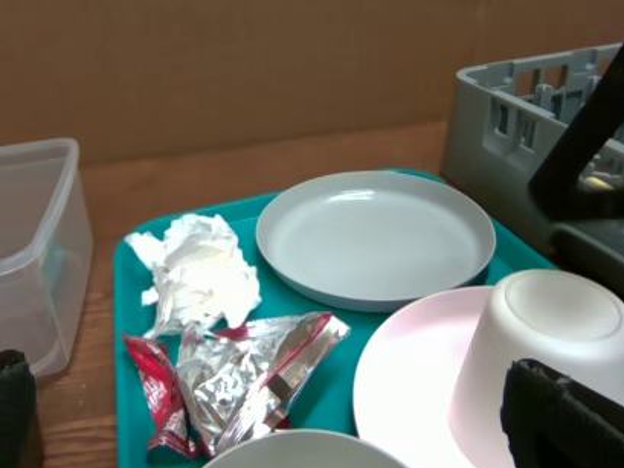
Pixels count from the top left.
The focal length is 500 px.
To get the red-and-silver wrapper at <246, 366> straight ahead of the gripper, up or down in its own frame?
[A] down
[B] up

A

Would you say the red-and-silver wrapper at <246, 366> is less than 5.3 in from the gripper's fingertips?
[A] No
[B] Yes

A

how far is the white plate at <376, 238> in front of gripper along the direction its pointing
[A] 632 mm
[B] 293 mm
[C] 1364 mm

B

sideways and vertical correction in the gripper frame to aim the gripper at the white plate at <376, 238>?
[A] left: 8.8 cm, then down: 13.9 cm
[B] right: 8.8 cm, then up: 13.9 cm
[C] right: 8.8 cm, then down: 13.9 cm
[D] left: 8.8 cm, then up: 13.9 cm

C

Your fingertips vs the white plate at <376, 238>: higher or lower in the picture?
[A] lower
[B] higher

A

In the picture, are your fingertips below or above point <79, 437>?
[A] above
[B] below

A

